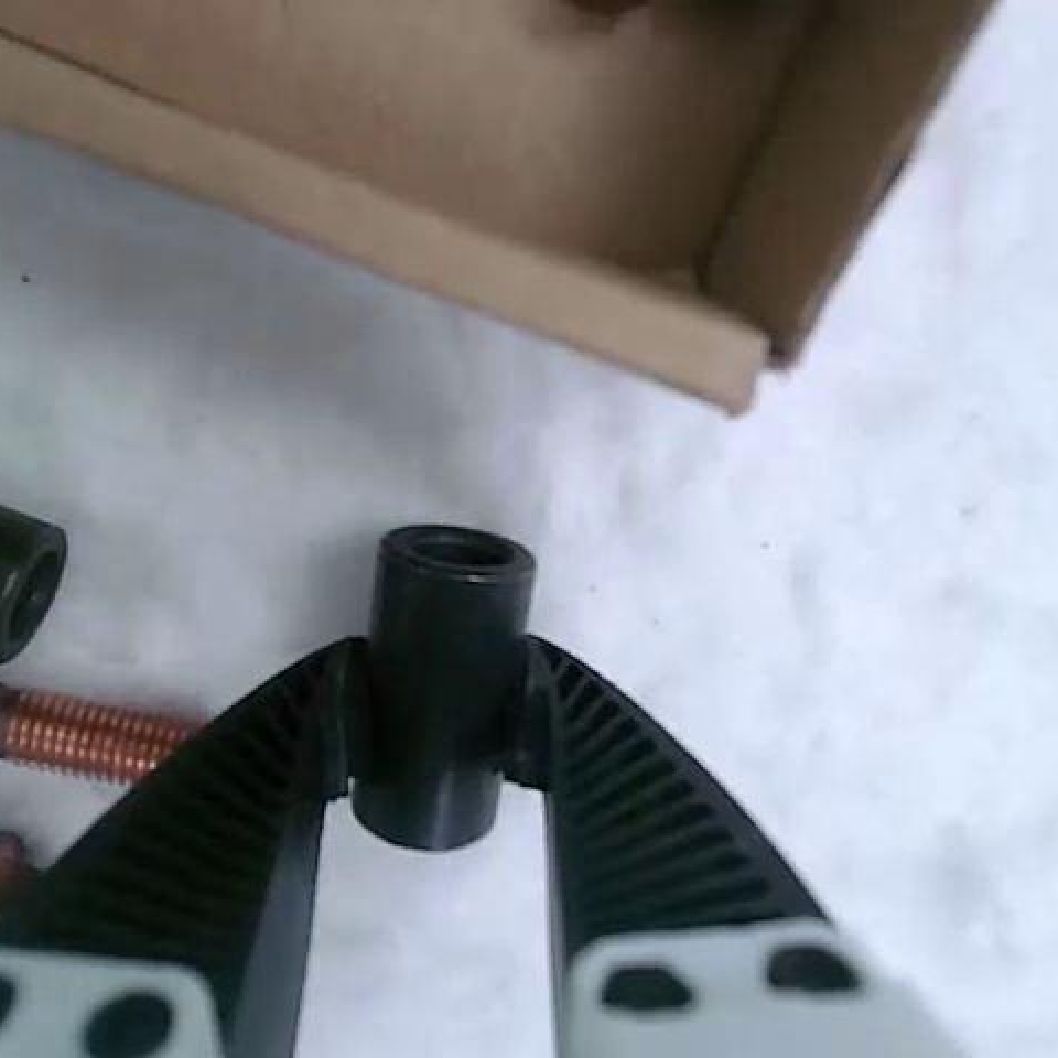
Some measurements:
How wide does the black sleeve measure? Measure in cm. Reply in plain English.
1.7 centimetres
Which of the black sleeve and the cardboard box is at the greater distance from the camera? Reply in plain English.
the black sleeve
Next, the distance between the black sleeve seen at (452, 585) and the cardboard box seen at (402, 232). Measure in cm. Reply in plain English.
Around 4.7 centimetres.
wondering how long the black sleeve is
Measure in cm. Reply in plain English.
Probably 3.8 centimetres.
